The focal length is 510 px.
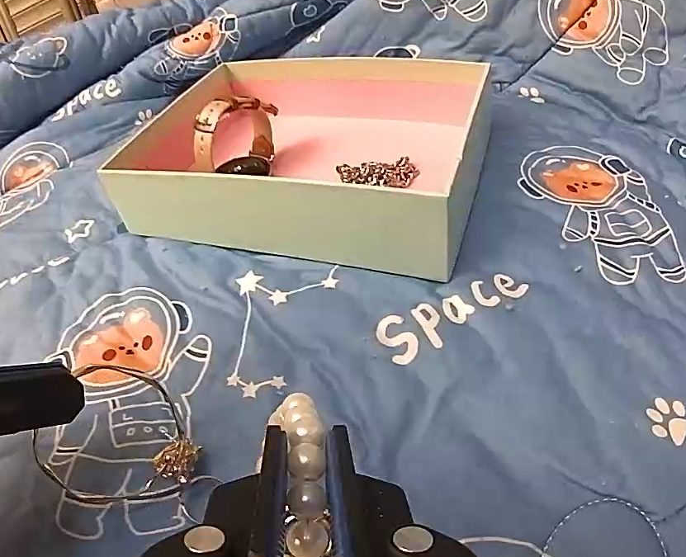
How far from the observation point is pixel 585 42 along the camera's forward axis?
1.048ft

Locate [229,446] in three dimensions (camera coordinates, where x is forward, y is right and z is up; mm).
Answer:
(185, -44, -65)

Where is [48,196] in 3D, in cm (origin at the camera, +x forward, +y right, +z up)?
(33.3, -22.0, 6.5)

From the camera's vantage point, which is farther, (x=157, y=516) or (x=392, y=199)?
(x=392, y=199)

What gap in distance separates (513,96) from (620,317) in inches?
8.00

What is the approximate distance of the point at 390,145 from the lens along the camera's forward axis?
0.323 meters

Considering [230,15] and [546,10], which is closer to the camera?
[546,10]

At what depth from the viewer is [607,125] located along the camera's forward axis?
12.23 inches

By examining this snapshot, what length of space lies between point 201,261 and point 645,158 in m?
0.281

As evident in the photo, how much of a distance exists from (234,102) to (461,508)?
239 mm

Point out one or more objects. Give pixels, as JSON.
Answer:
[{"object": "thin silver wire bangle", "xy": [106, 437]}, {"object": "white pearl bracelet", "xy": [305, 487]}]

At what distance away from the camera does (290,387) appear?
0.662 ft

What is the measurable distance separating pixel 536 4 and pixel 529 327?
0.268m

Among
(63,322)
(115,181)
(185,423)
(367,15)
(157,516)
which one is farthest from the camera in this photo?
(367,15)

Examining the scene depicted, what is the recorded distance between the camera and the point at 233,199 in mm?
241

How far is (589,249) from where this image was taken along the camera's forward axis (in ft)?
0.761

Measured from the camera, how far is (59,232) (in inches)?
12.00

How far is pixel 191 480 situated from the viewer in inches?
6.88
